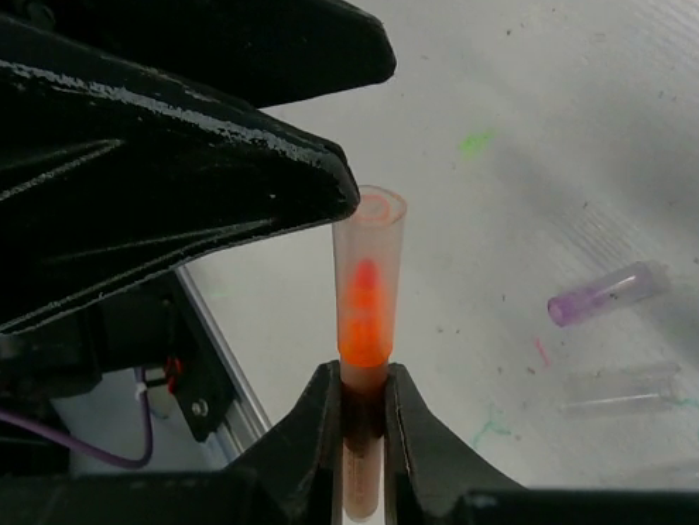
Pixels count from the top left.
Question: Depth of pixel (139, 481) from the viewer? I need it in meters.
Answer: 0.034 m

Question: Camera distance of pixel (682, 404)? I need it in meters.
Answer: 0.192 m

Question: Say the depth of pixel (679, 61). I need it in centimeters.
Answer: 18.3 cm

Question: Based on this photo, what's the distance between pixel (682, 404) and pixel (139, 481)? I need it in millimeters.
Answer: 208 mm

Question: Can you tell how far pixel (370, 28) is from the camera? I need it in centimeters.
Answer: 11.0 cm

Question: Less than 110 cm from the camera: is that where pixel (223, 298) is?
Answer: yes

